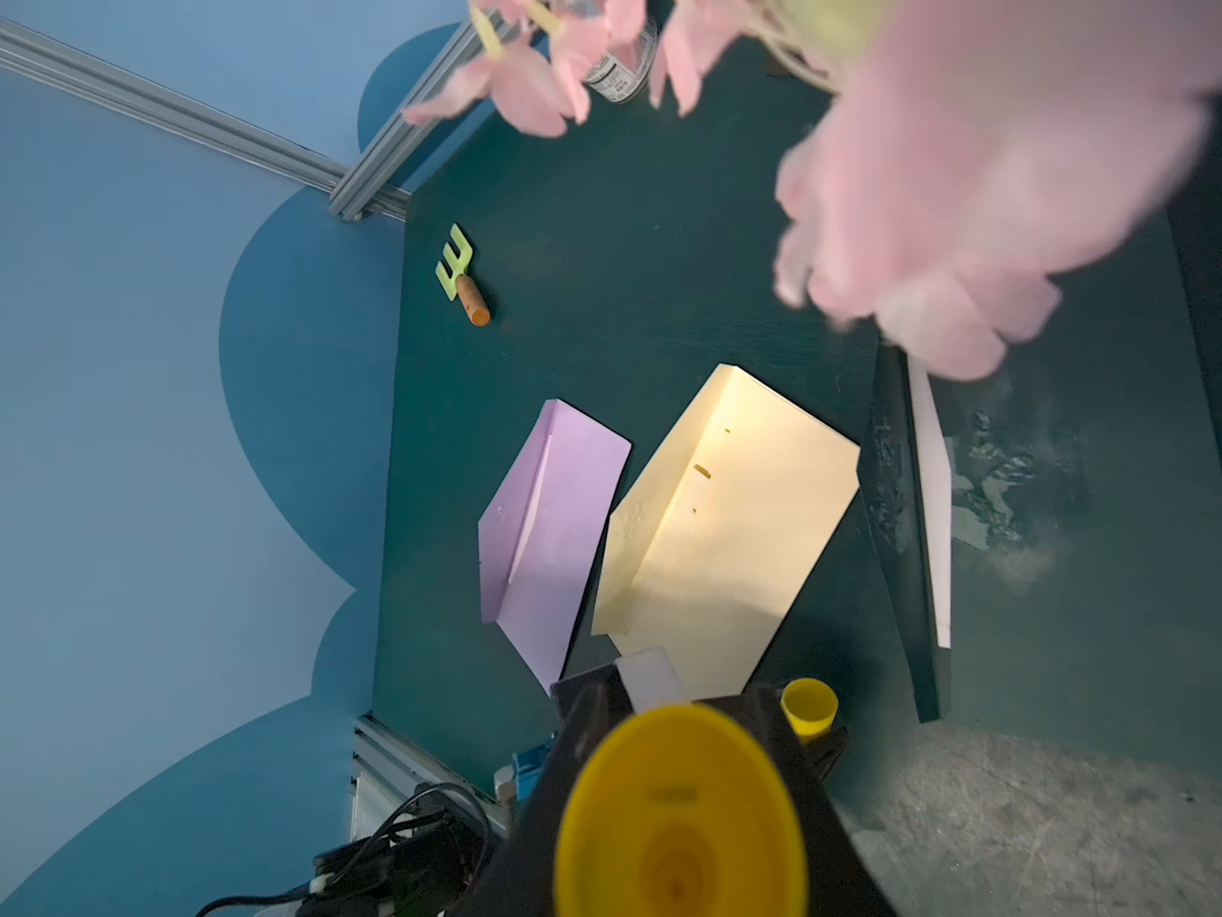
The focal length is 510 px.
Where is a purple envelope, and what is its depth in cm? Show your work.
Position in the image: (540, 526)
Endpoints: (507, 638), (577, 410)
Size in pixels = √((577 − 507)² + (638 − 410)²) = 239 px
Actual size ≈ 21.8 cm
Distance from the camera = focal length × actual size / size in pixels = 510 × 21.8 / 239 = 46.5 cm
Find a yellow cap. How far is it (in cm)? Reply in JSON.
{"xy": [809, 701], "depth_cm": 25.4}
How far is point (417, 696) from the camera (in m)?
0.61
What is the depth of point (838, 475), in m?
0.30
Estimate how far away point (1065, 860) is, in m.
0.22
